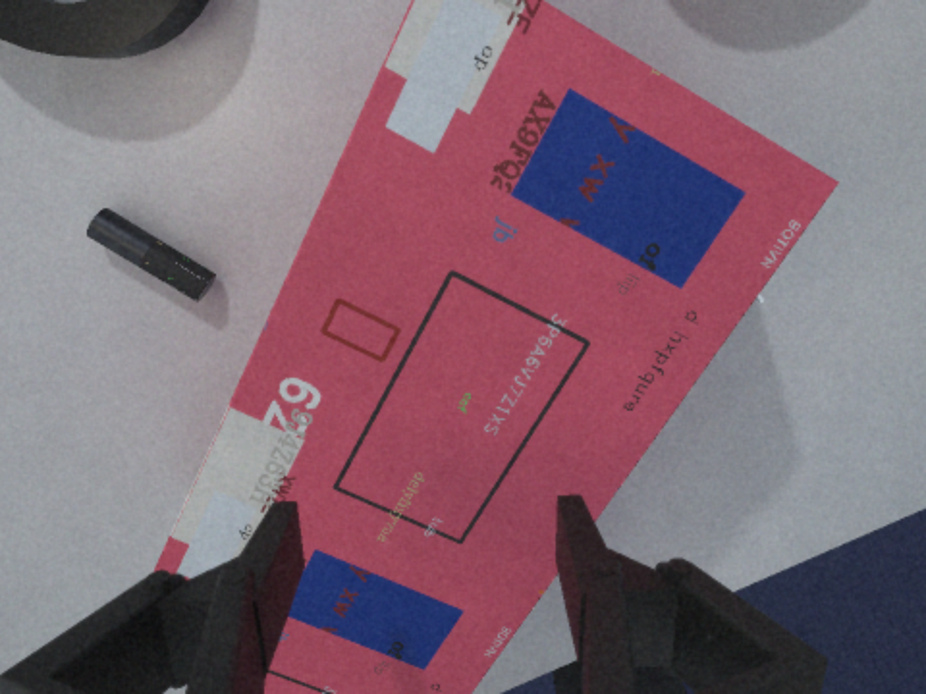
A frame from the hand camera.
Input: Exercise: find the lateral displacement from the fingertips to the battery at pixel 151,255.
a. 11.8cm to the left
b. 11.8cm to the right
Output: a.
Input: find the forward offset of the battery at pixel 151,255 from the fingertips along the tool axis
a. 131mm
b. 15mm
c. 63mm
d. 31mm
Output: a.
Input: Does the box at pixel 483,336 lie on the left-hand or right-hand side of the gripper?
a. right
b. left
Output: a.
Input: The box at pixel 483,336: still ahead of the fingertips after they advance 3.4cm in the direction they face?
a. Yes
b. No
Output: a.
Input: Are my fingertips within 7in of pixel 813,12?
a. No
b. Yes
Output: a.
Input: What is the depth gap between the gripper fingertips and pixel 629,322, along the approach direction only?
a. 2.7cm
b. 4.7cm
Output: b.
